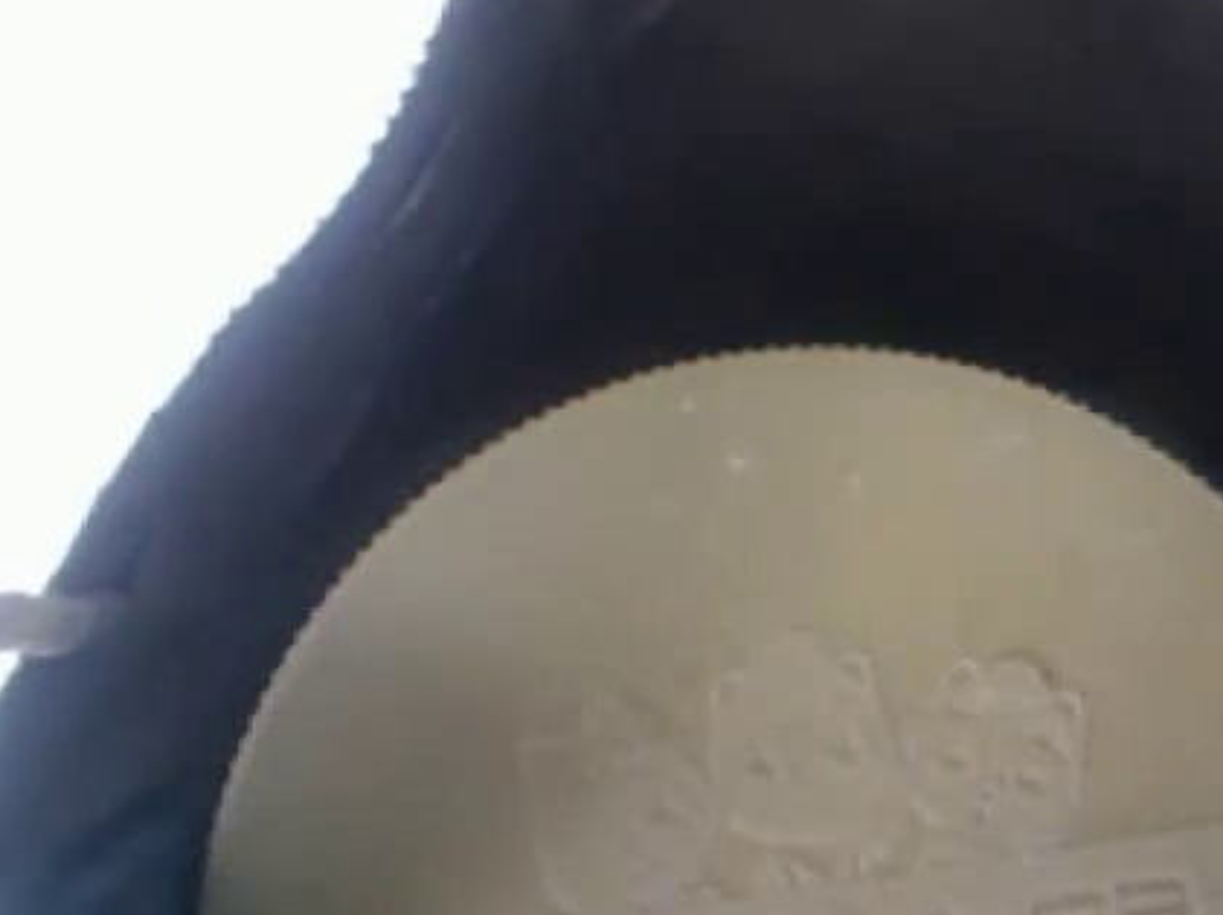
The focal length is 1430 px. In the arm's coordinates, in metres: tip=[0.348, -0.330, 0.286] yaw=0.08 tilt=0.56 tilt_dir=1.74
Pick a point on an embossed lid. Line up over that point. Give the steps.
Embossed lid: at (814, 840)
Going straight down, the gripper lands at: (830, 869)
Error right in the image ~ 0.000 m
Error up in the image ~ 0.003 m
Image right, in the arm's axes = (cos(yaw), sin(yaw)) = (cos(0.08), sin(0.08)) = (0.997, 0.080)
Image up, in the arm's axes = (-sin(yaw), cos(yaw)) = (-0.080, 0.997)
Move = error right * image right + error up * image up = 0.000 * (0.997, 0.080) + 0.003 * (-0.080, 0.997) = (0.000, 0.003) m
New position = tip + move = (0.348, -0.330) + (0.000, 0.003) = (0.348, -0.327) m
Length of the move = sqrt(0.000**2 + 0.003**2) = 0.003 m
Lined up before the move (within 0.02 m)? 0.003 < 0.02, so yes
